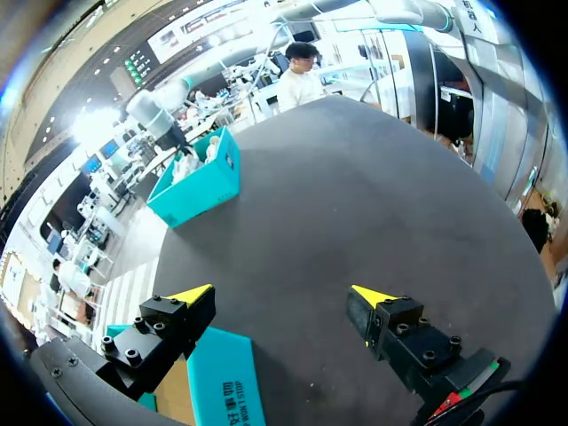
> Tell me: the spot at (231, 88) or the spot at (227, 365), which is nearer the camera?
The spot at (227, 365) is closer.
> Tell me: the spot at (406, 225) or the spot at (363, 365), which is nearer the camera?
The spot at (363, 365) is closer.
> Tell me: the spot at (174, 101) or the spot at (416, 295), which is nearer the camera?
The spot at (416, 295) is closer.
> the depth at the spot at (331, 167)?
I'd say 488 mm.
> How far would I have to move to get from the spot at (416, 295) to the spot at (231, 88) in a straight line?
I get 6039 mm.
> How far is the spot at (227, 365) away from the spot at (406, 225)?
I get 376 mm.
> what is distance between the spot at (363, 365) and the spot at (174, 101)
The distance is about 818 mm.
